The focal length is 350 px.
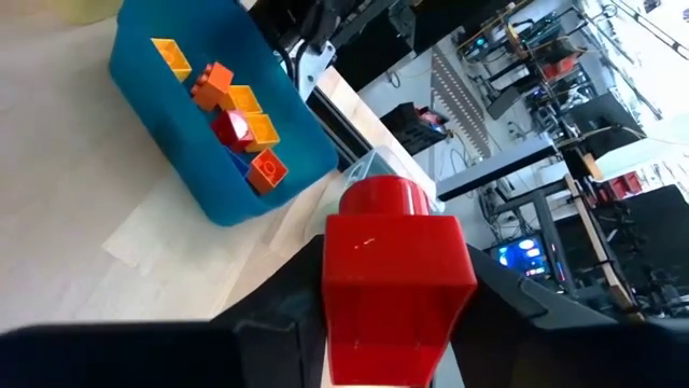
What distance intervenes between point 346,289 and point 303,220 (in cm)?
30.8

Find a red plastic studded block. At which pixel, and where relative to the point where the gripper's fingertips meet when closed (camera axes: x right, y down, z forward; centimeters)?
(390,274), offset (0.0, -0.2, -3.7)

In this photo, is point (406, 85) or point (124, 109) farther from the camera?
point (406, 85)

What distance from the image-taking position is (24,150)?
218 mm

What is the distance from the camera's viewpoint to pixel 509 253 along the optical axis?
9.889 ft

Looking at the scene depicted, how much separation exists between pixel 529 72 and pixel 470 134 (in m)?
1.342

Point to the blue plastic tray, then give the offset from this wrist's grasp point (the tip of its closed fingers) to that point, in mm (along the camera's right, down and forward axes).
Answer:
(206, 162), offset (-112, -42, 158)

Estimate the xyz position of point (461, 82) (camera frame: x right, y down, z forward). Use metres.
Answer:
(1.729, -1.574, 4.951)

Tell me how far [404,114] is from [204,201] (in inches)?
79.71

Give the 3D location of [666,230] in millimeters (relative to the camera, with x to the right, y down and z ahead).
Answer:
(2887, 323, 3057)

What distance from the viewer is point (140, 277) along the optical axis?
0.777ft

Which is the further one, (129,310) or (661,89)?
(661,89)

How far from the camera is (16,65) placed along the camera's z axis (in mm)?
235

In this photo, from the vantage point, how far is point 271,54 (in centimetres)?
35.0

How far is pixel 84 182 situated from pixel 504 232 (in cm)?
392.6

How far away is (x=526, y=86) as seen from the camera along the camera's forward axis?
4.587 meters

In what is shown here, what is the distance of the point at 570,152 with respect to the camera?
349.7 cm

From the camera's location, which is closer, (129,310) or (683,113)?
(129,310)

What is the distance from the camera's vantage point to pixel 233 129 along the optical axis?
0.313 metres
